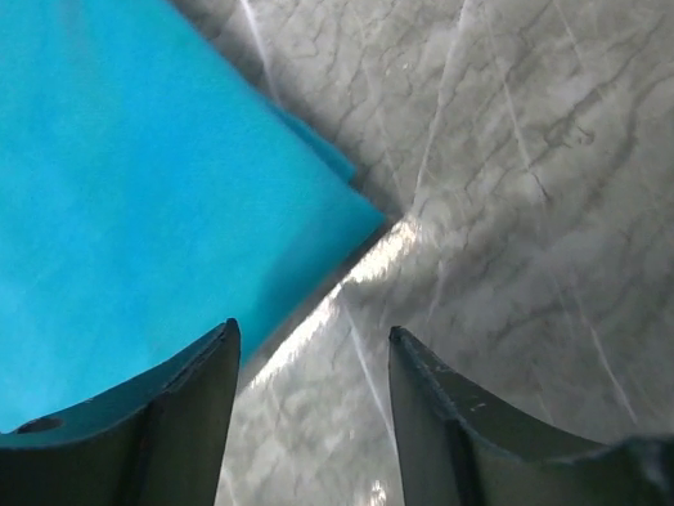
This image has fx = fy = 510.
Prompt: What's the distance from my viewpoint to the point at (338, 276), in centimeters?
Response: ~18 cm

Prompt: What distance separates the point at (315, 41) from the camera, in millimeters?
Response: ~181 mm

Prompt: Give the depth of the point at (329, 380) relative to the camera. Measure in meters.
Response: ~0.19 m

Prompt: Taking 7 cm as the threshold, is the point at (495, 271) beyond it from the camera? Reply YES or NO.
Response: YES

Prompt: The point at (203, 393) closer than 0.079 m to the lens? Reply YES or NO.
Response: NO

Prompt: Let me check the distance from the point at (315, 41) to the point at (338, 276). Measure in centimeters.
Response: ~8 cm

